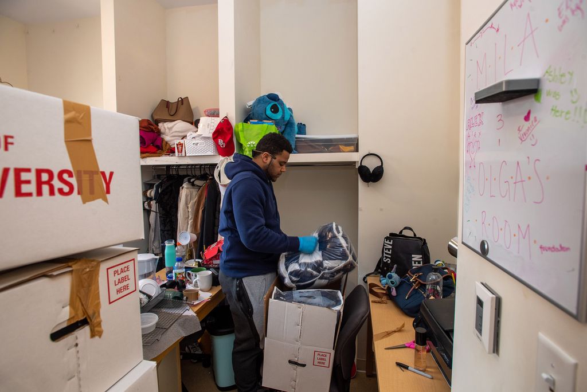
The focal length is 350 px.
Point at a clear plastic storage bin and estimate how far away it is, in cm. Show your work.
Location: (326, 144)
Opposite edges: (295, 144), (358, 143)
Size in the image = sqrt((358 - 295)^2 + (144 - 143)^2) = 63 px
Actual size: about 40.5 cm
Distance = focal length * actual size / size in the image = 350 * 40.5 / 63 = 225.0 cm
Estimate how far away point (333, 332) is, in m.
1.447
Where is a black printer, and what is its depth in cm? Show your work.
Location: (439, 331)
Opposite edges: (434, 298), (448, 384)
Size in the image = sqrt((448 - 434)^2 + (384 - 298)^2) = 87 px
Actual size: about 29.2 cm
Distance = focal length * actual size / size in the image = 350 * 29.2 / 87 = 117.5 cm
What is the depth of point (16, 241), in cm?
66.7
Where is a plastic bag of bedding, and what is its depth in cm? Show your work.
Location: (319, 261)
Opposite edges: (283, 282), (349, 242)
Size in the image = sqrt((349 - 283)^2 + (282 - 242)^2) = 77 px
Actual size: about 36.5 cm
Distance = focal length * actual size / size in the image = 350 * 36.5 / 77 = 165.9 cm
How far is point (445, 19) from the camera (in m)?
1.952
